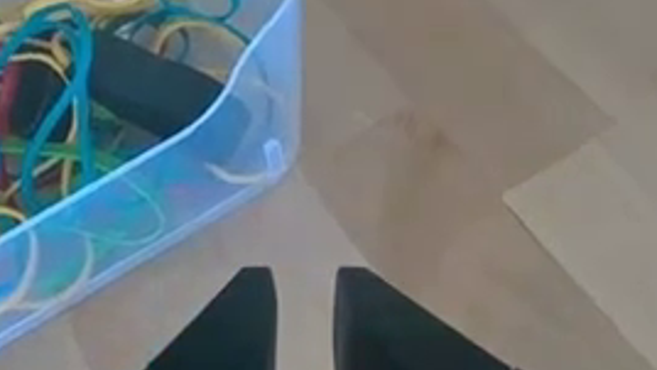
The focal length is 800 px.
the spot at pixel x=292, y=47 distance to camera	22 cm.
the spot at pixel x=528, y=344 camera range	24 cm.
the spot at pixel x=425, y=258 depth	26 cm.
estimated depth of the spot at pixel x=619, y=219	26 cm.
depth to the spot at pixel x=64, y=363	25 cm.
